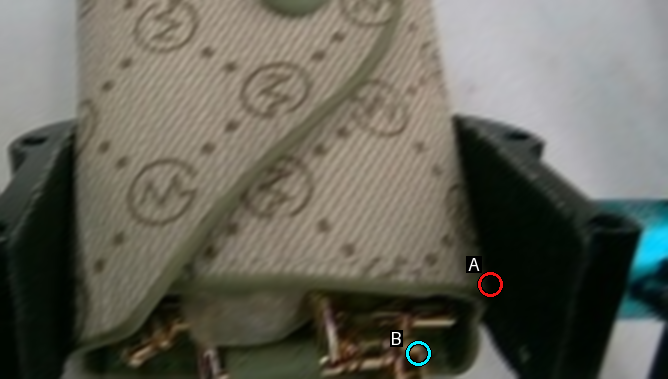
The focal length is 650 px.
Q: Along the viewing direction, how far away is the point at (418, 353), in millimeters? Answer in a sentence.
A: By my estimate, the point at (418, 353) is 90 millimeters from the camera.
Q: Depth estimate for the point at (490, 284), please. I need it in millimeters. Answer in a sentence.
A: From the viewpoint of this photo, the point at (490, 284) is 96 millimeters away.
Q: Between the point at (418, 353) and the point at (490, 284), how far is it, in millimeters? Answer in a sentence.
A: The direct distance between the point at (490, 284) and the point at (418, 353) works out to 15 millimeters.
